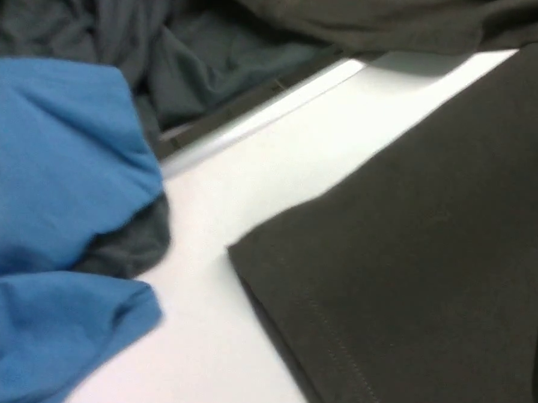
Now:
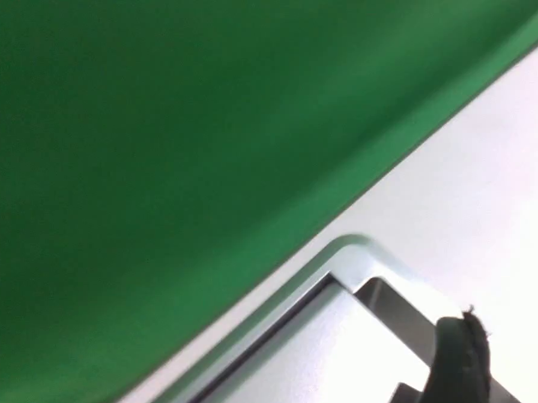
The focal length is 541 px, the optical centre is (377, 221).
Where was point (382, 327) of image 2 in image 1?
out of view
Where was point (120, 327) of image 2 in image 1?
out of view
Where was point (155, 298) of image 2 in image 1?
out of view
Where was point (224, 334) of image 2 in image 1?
out of view
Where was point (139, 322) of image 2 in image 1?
out of view
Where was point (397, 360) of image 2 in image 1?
out of view
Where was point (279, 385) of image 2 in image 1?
out of view
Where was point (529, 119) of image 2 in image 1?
out of view
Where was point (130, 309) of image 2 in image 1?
out of view
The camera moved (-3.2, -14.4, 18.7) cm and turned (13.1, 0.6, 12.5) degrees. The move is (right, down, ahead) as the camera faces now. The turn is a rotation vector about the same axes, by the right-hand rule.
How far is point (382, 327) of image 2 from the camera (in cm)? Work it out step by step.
Match in image 1: out of view, so can't triangulate
Depth ≈ 18.6 cm
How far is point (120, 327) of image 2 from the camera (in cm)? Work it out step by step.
Match in image 1: out of view, so can't triangulate
Depth ≈ 16.9 cm
